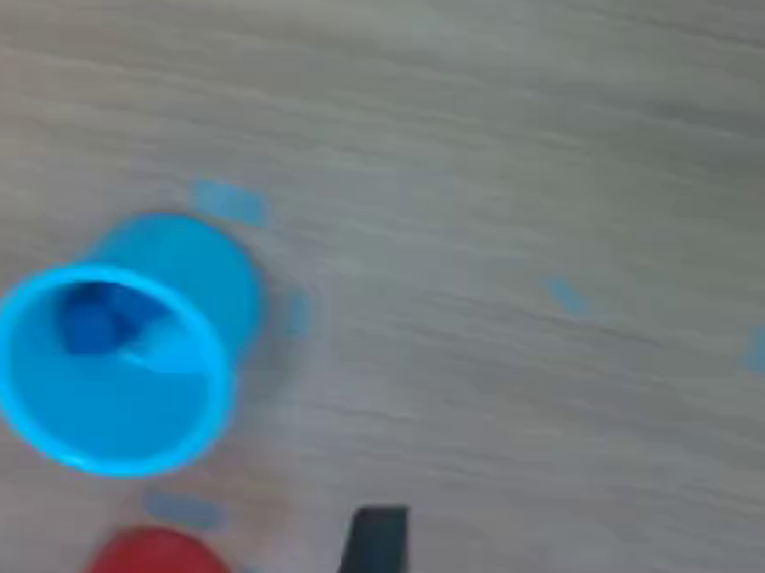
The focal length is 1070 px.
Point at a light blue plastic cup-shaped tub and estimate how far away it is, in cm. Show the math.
Pixel: (106, 415)
Opposite edges: (80, 261), (196, 456)
Size in the image = sqrt((196 - 80)^2 + (456 - 261)^2) = 227 px
Physical size ≈ 9.5 cm
Depth = focal length * physical size / size in the image = 1070 * 9.5 / 227 = 44.8 cm
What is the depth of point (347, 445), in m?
0.531
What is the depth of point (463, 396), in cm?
51.5
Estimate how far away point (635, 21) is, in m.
0.440
